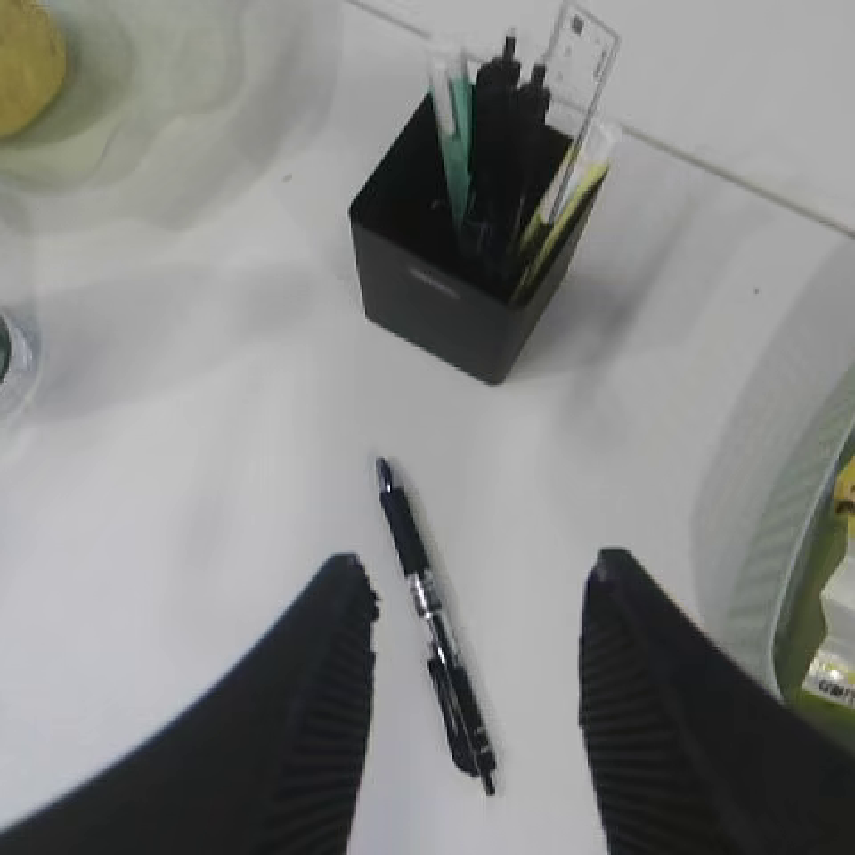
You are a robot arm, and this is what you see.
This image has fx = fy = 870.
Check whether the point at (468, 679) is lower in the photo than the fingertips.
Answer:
Yes.
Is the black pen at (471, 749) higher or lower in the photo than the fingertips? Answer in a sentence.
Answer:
In the photo, the black pen at (471, 749) appears lower than the fingertips.
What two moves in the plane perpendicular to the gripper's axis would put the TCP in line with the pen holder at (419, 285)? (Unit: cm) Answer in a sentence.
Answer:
It's 1.6 centimetres left and 2.8 centimetres down in the gripper's frame.
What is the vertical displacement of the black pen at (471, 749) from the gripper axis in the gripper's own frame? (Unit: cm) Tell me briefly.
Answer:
Looks like 20.2 centimetres down.
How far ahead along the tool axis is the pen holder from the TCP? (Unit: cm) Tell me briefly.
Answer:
Approximately 22.2 centimetres.
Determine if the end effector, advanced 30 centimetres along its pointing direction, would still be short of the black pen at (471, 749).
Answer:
No
